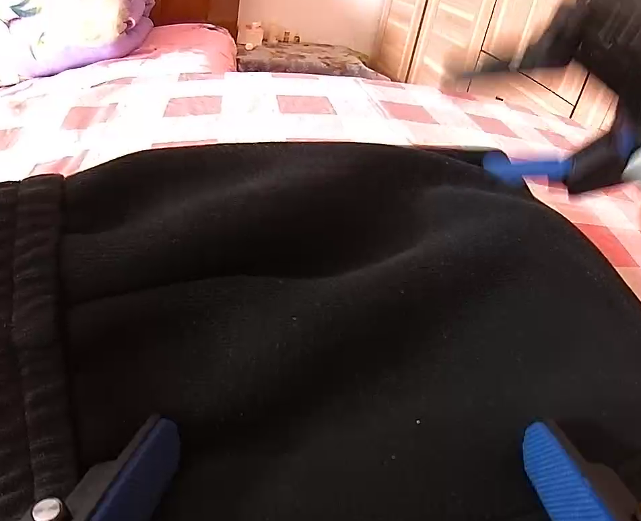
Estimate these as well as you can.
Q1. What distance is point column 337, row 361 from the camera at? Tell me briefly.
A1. Estimated at 12.6 centimetres.

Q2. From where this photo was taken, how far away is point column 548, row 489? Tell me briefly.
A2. Roughly 8.4 centimetres from the viewpoint.

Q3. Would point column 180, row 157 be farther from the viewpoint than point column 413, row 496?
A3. Yes

